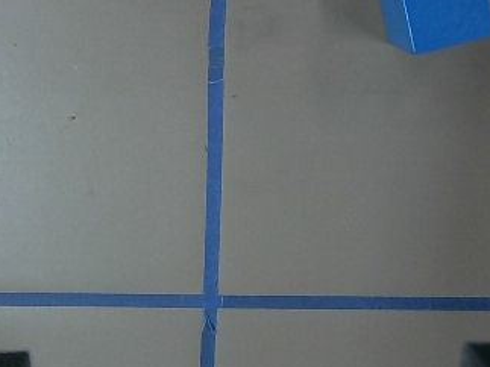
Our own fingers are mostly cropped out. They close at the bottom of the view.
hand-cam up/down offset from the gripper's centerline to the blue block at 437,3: 9.0cm up
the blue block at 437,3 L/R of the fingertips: Right
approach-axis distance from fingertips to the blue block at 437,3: 24.9cm
